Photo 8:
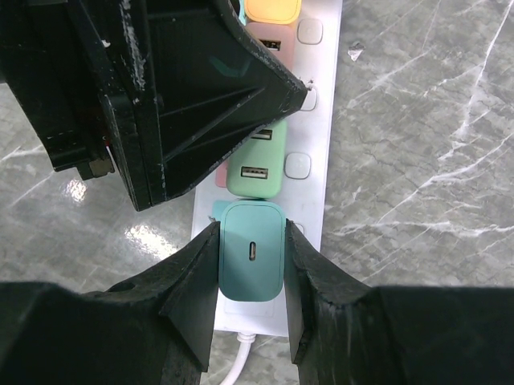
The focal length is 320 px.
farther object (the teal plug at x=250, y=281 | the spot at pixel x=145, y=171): the teal plug at x=250, y=281
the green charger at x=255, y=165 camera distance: 14.4 centimetres
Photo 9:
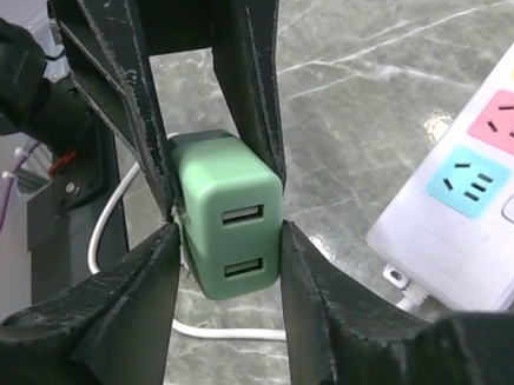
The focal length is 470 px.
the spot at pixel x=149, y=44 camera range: 16.0 centimetres
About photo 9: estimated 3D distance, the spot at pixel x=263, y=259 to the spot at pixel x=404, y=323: 7.1 centimetres
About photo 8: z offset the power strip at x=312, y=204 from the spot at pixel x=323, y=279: 10.8 centimetres
